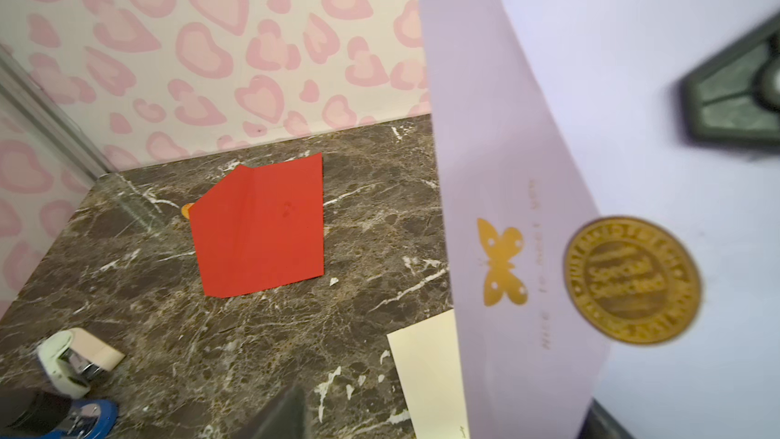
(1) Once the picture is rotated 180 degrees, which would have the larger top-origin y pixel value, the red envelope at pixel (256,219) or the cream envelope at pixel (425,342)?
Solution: the red envelope
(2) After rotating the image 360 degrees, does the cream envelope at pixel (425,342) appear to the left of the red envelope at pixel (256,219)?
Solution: no
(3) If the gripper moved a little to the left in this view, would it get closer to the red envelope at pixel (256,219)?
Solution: yes
